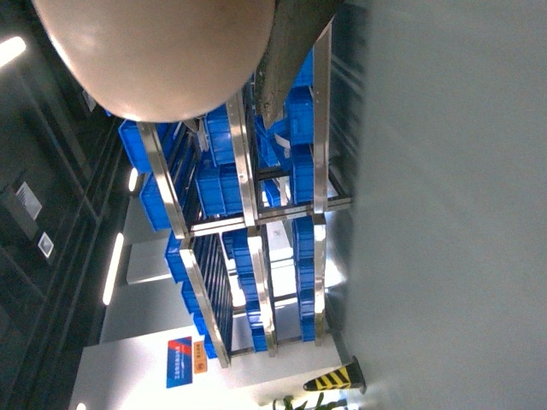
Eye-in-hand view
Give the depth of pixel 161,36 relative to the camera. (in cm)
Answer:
7.8 centimeters.
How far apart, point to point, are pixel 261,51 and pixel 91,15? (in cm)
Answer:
3.9 centimeters.
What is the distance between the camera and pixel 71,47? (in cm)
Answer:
7.9 centimeters.
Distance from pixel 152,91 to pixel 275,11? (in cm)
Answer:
3.6 centimeters.
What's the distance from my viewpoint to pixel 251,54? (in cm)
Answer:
8.7 centimeters.
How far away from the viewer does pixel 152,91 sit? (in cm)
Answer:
8.8 centimeters.
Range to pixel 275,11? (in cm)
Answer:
7.9 centimeters.
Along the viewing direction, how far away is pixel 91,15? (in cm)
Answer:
7.5 centimeters.
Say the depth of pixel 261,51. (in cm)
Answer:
8.8 centimeters.
